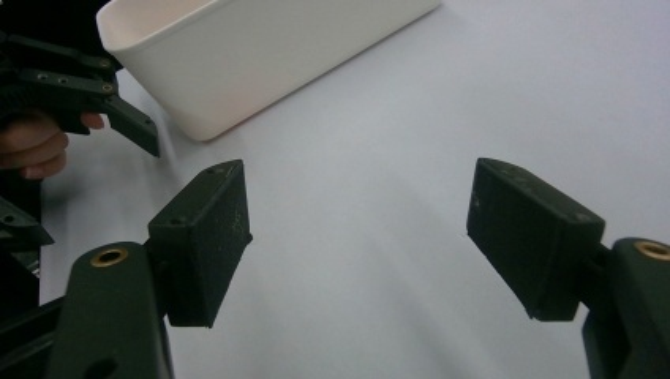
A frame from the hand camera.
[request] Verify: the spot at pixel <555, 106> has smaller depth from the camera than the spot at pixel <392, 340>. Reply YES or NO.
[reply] NO
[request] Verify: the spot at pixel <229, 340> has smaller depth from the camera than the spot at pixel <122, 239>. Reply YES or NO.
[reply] YES
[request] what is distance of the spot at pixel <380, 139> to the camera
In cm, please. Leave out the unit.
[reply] 24.3
